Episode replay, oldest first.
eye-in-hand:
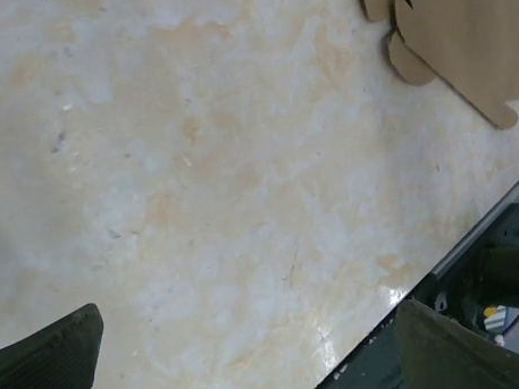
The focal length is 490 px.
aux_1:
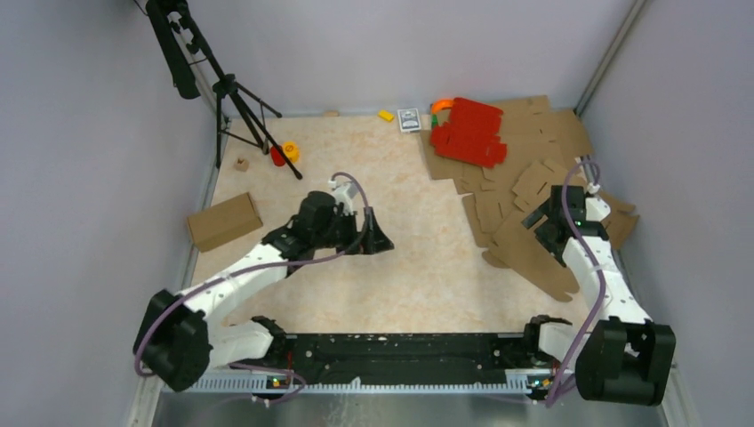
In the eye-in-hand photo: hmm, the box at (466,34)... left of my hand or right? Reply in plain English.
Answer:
It's right for the box at (466,34).
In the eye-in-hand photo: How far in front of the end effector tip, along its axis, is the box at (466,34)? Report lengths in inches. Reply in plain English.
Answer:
That'd be 14in.
